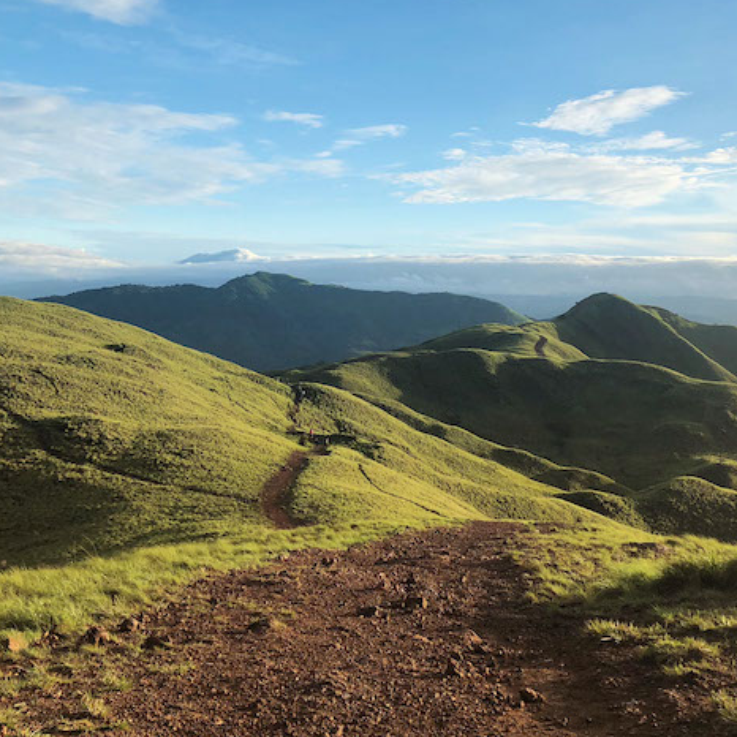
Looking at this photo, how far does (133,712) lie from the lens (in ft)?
29.3

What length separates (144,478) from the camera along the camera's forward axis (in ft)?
122

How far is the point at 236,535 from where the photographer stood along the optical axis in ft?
82.7

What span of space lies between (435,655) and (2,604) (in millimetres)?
9931

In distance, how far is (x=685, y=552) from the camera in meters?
21.9

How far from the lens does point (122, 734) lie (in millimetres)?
8257

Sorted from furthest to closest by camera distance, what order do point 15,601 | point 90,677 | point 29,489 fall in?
point 29,489 > point 15,601 > point 90,677

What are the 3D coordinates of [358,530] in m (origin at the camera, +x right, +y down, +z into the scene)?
(-0.46, 8.19, 27.29)

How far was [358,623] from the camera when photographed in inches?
528

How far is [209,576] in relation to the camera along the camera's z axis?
56.9 feet

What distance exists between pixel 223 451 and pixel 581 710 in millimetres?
37754

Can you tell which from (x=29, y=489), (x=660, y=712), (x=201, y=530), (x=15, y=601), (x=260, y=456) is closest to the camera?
(x=660, y=712)

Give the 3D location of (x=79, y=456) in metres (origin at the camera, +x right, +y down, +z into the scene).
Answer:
(-20.59, 6.26, 39.32)

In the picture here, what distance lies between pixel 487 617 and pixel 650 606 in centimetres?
394

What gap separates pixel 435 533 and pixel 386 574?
9870mm

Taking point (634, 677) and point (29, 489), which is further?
point (29, 489)

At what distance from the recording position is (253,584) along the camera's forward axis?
653 inches

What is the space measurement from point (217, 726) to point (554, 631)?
25.3 feet

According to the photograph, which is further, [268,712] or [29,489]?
[29,489]

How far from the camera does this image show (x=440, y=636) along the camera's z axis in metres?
12.5

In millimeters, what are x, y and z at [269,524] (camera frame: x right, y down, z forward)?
(-5294, 8435, 29489)

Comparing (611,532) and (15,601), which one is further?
(611,532)

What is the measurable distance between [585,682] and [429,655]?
122 inches
